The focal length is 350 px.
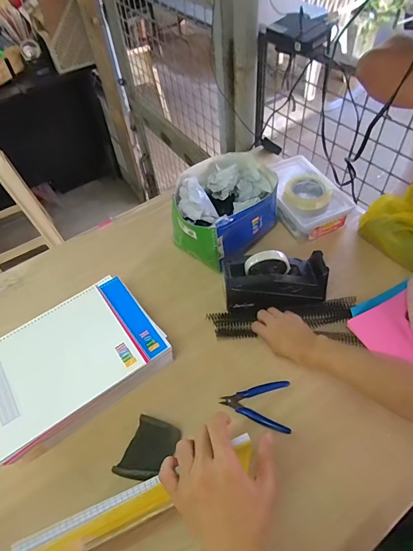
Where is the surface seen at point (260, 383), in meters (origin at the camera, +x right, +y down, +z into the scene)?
(0.099, 0.197, 0.634)

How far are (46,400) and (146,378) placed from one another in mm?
168

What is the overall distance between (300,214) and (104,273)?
50.9 cm

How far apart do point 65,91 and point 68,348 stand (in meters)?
2.408

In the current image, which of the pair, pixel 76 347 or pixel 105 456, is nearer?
pixel 105 456

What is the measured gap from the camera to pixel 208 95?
3.894ft

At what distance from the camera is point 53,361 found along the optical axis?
0.595 metres

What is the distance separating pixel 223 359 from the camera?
0.672m

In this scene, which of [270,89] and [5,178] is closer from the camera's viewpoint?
[270,89]

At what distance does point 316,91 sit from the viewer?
2.883 ft

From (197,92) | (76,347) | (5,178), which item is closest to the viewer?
(76,347)

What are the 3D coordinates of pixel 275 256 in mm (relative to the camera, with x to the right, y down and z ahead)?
(139, -38, 697)

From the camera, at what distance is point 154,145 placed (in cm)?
211.0

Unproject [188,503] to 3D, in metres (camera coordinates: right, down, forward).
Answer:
(-0.017, 0.218, 0.332)

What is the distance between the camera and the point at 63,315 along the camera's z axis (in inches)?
25.23

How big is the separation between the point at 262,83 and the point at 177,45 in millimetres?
406

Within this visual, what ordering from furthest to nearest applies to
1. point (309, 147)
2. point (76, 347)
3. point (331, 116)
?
point (309, 147) > point (331, 116) > point (76, 347)

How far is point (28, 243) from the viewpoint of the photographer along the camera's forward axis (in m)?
2.257

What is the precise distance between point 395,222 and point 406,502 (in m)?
0.525

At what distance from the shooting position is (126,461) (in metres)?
0.550

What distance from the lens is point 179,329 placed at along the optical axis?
758 millimetres

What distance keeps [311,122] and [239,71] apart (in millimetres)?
247

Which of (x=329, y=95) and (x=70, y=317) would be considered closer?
(x=70, y=317)
